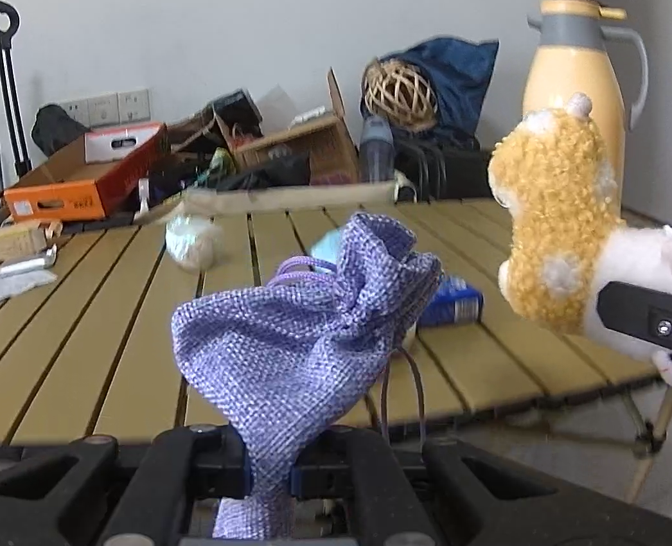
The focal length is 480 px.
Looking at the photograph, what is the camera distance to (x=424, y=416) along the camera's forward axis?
28.4 cm

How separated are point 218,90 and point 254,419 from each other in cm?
125.8

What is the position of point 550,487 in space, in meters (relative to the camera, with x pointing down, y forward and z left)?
(0.037, 0.073, -0.039)

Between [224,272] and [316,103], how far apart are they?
0.875 m

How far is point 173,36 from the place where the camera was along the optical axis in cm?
113.3

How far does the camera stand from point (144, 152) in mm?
892

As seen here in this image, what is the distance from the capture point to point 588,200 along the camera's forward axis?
0.605ft

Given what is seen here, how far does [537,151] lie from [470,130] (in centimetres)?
106.7

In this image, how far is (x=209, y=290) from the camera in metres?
0.483

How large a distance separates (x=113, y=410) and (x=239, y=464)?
236 millimetres

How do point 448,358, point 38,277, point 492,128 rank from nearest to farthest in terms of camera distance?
point 448,358 → point 38,277 → point 492,128

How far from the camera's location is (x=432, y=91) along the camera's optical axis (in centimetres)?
115.3

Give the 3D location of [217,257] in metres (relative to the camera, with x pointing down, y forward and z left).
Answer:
(-0.018, 0.552, 0.138)

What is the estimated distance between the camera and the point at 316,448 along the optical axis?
0.358 ft

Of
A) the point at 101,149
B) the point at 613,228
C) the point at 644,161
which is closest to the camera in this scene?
the point at 613,228

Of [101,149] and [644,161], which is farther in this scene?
[644,161]

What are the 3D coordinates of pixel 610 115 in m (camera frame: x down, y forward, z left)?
(-0.187, 0.484, -0.333)

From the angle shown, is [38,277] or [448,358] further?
[38,277]

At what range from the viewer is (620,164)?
0.517 metres

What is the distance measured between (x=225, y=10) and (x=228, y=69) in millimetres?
171

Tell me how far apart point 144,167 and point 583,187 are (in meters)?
0.884

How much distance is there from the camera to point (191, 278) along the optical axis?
0.517m
